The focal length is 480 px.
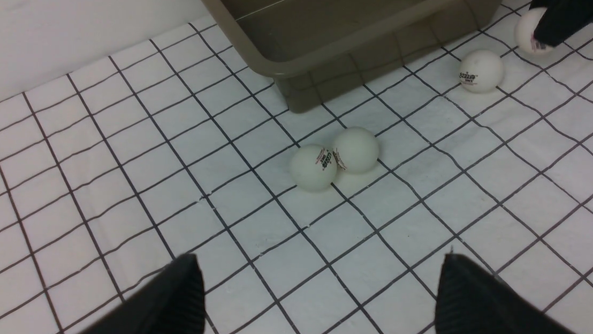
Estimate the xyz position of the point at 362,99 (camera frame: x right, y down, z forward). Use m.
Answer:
(0.065, -0.066, 0.474)

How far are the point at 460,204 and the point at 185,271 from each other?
1.091 feet

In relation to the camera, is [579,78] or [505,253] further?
[579,78]

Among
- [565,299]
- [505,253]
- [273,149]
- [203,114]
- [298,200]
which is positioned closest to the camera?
[565,299]

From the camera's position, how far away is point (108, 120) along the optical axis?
49.0 cm

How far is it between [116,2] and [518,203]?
0.43 m

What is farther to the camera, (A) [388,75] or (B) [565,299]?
(A) [388,75]

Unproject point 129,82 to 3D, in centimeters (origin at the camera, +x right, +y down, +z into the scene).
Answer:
(-17.7, -9.0, 52.0)

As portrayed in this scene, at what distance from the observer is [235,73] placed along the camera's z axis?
1.686 feet

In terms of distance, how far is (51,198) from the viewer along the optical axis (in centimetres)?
44.1

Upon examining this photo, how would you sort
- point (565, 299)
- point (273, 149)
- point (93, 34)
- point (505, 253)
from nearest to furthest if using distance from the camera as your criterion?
point (565, 299) → point (505, 253) → point (273, 149) → point (93, 34)

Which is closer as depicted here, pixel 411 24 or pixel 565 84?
pixel 411 24

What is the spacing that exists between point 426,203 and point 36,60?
1.363ft

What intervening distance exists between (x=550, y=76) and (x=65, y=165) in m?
0.47

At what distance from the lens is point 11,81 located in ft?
1.68

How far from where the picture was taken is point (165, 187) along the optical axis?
0.44 meters

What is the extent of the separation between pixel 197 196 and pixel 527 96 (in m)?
0.32

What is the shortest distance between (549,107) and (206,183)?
324mm

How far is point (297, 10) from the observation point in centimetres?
56.2

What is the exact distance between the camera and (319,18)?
549mm

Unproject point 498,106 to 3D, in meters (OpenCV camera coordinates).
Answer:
(0.191, -0.057, 0.452)

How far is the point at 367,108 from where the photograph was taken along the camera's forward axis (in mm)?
467

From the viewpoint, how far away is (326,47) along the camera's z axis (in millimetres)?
390
